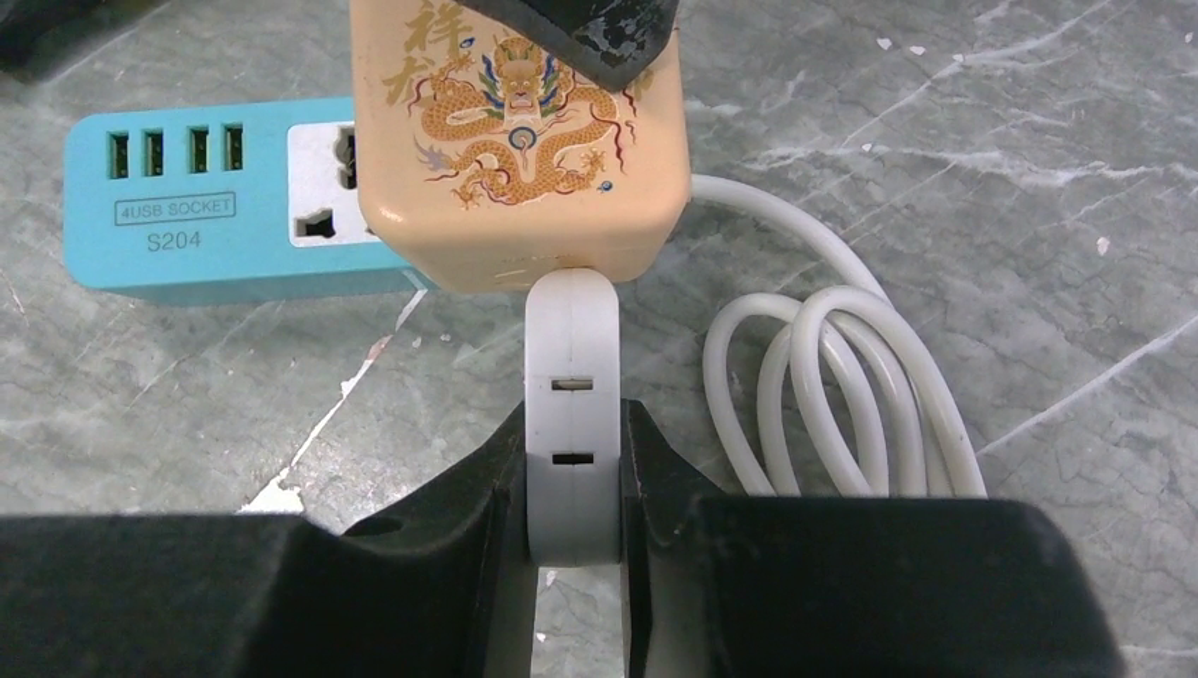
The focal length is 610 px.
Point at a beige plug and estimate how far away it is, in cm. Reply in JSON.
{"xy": [526, 165], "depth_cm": 10.1}
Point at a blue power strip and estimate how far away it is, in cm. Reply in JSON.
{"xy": [181, 225], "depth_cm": 16.2}
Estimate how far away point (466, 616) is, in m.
0.078
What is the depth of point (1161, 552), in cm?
18.2
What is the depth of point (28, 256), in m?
0.193
